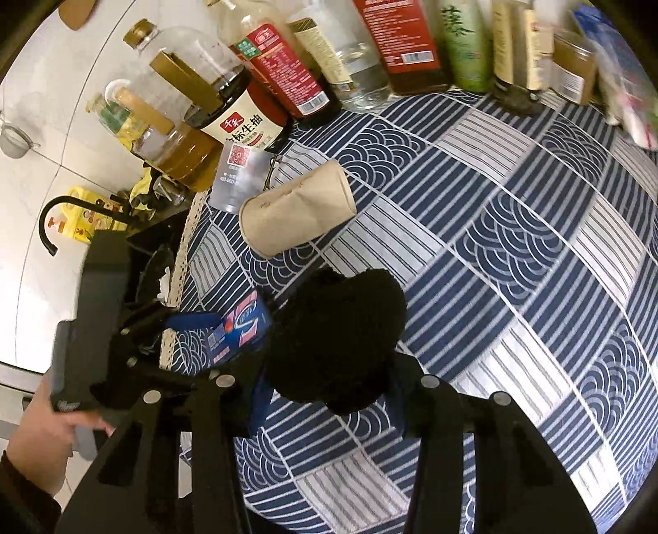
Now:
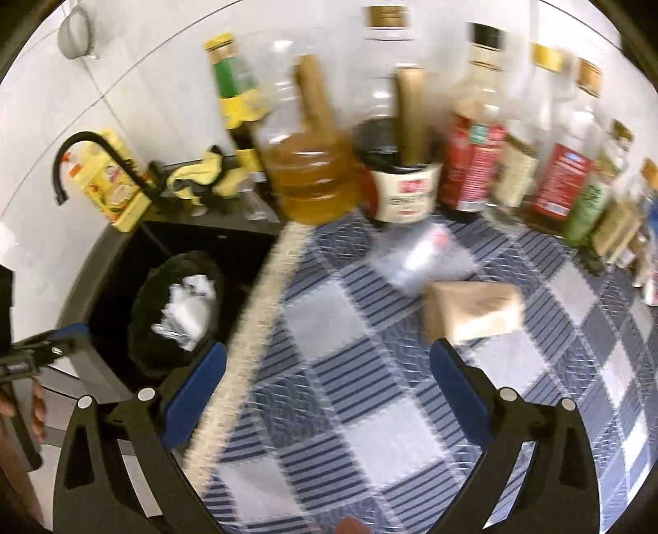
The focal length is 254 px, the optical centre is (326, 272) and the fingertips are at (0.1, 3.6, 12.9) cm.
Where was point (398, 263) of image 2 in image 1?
[219, 195]
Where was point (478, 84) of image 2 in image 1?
[223, 14]
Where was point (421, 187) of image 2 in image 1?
[238, 120]
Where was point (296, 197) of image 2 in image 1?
[181, 176]
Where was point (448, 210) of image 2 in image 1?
[306, 121]
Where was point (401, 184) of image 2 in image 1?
[223, 126]
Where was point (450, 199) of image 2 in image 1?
[293, 110]
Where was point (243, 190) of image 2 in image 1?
[156, 187]
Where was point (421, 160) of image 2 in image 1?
[223, 100]
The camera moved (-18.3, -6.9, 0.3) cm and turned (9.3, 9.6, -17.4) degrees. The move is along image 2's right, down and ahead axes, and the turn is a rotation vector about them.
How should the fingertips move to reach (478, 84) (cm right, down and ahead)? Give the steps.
Match in image 1: (223, 14)
Lens distortion: too large to triangulate
Depth by eye ≈ 14.9 cm
Right of the camera ≈ 13.8 cm
Down from the camera ≈ -17.0 cm
Offset = (right, down, depth) - fingertips = (13.8, -17.0, 14.9) - (0.1, 3.6, 12.9) = (13.7, -20.6, 2.0) cm
Between the fingers? no
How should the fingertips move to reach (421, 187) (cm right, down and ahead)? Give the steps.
Match in image 1: (238, 120)
Lens distortion: too large to triangulate
Depth by eye ≈ 24.0 cm
Right of the camera ≈ 9.9 cm
Down from the camera ≈ -8.9 cm
Offset = (right, down, depth) - fingertips = (9.9, -8.9, 24.0) - (0.1, 3.6, 12.9) = (9.8, -12.5, 11.1) cm
Between the fingers? no
